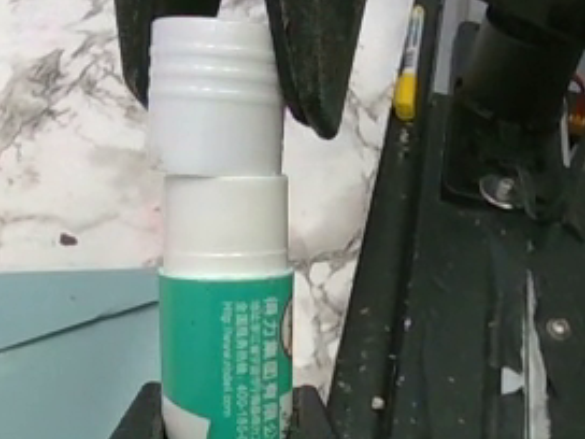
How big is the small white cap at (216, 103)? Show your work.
Actual span ≈ 2.0 cm
Opposite edges: (216, 20), (216, 175)
Span in pixels = 175 − 20 = 155 px
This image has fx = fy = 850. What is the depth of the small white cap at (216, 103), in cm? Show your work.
Depth = focal length × actual span ÷ span in pixels = 850 × 2.0 ÷ 155 = 11.0 cm
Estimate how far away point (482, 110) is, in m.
0.51
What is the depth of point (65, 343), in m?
0.36
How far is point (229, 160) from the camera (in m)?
0.11
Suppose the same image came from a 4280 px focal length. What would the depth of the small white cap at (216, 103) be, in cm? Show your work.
Depth = focal length × actual span ÷ span in pixels = 4280 × 2.0 ÷ 155 = 55.2 cm
